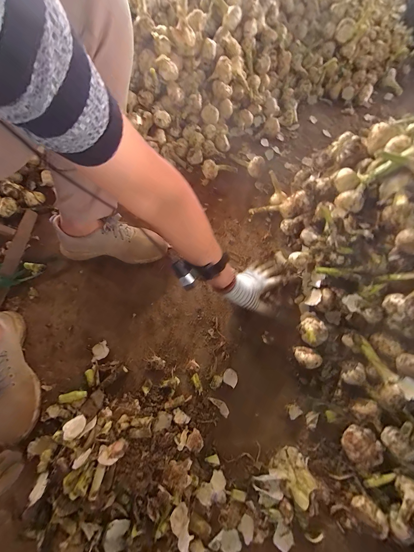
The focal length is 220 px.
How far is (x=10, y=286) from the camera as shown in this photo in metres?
0.513

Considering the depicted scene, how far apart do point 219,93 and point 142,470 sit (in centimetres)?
96.8

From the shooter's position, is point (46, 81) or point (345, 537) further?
point (345, 537)

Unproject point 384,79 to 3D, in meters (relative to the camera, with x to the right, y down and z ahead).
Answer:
(0.721, -0.797, 0.886)

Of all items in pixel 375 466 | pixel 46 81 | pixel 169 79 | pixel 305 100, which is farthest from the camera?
pixel 305 100

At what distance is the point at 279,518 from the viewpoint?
14.16 inches

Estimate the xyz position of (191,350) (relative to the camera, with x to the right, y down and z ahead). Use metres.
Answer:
(-0.034, 0.163, 0.479)

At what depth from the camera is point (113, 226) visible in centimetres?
49.5

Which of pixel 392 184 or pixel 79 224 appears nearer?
pixel 392 184

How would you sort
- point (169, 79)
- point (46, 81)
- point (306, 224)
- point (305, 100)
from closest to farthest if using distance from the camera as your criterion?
point (46, 81) < point (306, 224) < point (169, 79) < point (305, 100)

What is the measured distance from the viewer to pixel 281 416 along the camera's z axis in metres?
0.430

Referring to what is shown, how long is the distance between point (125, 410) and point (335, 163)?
2.257ft

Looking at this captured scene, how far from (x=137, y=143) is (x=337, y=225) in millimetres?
394

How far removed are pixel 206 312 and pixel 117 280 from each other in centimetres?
23.6

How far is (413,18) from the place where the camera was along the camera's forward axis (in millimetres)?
961

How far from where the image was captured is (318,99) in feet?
2.744

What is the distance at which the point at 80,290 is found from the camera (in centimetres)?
53.2

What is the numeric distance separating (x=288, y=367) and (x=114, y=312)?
1.350ft

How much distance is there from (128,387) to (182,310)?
0.626 ft

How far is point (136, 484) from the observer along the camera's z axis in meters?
0.344

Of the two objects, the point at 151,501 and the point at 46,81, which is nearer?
the point at 46,81

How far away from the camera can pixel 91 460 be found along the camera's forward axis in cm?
34.9

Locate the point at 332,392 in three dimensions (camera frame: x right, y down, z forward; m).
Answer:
(0.256, 0.237, 0.444)
